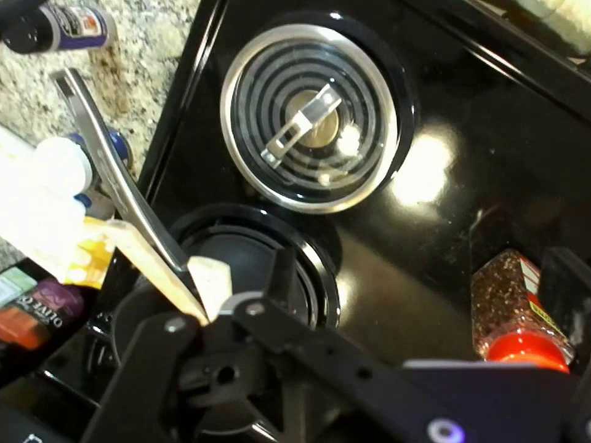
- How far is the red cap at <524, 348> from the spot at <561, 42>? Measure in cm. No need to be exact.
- About 30 centimeters.
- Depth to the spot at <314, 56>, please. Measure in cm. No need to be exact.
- About 40 centimeters.
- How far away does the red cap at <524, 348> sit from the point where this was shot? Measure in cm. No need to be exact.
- About 31 centimeters.
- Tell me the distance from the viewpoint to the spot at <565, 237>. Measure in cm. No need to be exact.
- About 40 centimeters.
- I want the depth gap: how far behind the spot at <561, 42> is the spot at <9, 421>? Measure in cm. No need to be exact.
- About 11 centimeters.
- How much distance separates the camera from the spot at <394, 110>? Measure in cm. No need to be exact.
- About 39 centimeters.
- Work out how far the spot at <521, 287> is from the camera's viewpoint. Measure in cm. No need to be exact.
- About 35 centimeters.
